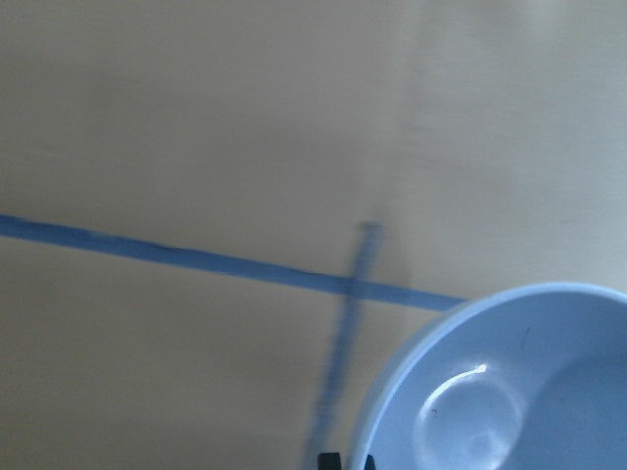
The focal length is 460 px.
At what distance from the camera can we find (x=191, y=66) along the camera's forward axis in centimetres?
25.1

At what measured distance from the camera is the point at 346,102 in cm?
26.7

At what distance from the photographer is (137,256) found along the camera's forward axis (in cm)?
24.5

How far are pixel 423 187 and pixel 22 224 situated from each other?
0.732 ft

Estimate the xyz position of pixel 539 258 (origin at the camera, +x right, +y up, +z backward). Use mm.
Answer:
(146, -13, -296)

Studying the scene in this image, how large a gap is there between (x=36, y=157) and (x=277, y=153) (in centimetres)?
12.5

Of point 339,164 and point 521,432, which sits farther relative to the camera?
point 339,164

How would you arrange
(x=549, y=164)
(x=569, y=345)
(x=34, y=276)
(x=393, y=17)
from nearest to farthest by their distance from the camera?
(x=569, y=345)
(x=34, y=276)
(x=393, y=17)
(x=549, y=164)

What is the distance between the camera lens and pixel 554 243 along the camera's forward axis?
29.9 cm

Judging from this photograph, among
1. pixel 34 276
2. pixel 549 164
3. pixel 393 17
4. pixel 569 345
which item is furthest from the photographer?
pixel 549 164

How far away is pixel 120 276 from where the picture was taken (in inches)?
9.61

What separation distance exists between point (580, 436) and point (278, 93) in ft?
0.756

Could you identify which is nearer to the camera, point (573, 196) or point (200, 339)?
point (200, 339)

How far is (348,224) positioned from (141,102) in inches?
5.21

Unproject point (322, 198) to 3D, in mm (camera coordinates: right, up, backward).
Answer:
(5, 23, -265)

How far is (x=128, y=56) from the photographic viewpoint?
0.801 ft

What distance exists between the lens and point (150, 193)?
0.246 meters

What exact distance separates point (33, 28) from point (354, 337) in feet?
0.789

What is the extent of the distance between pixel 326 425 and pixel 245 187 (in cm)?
14.7

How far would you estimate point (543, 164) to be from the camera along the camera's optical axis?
0.297m

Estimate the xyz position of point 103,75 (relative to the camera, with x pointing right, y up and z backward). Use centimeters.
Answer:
(-11.2, 8.6, -24.1)

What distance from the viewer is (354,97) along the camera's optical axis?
10.56 inches

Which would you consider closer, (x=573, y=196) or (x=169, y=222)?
(x=169, y=222)
